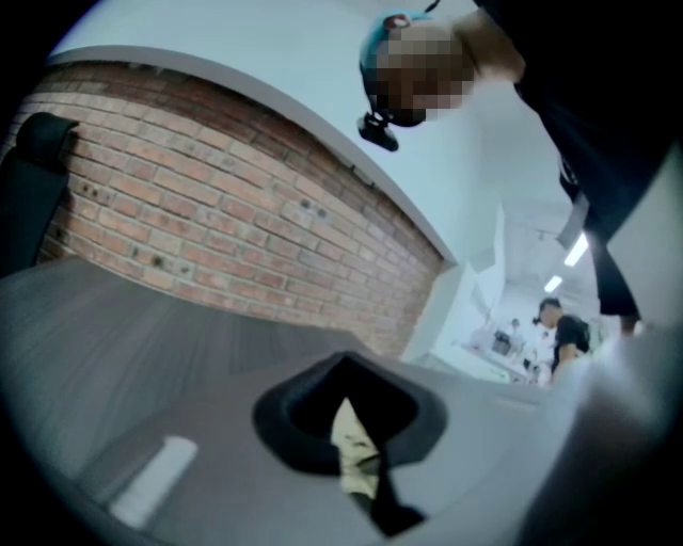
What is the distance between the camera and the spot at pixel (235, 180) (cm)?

38.2 cm

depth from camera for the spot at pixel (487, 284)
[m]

1.837 m

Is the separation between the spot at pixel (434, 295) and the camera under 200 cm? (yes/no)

yes

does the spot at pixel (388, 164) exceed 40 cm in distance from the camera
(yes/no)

yes

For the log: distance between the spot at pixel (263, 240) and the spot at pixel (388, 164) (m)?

0.510 m

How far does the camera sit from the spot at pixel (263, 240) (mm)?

473 mm

